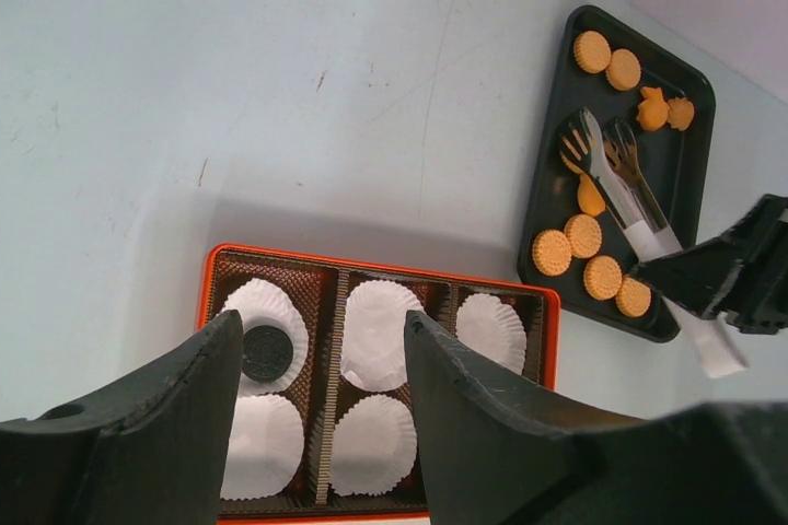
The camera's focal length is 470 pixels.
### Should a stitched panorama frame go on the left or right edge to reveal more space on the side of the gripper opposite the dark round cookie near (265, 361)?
Right.

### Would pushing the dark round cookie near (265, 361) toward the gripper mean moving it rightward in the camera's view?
Yes.

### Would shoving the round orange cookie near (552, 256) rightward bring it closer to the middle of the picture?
No.

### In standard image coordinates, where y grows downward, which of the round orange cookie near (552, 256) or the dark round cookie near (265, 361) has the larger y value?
The dark round cookie.

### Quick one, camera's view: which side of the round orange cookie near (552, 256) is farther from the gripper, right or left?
Right.

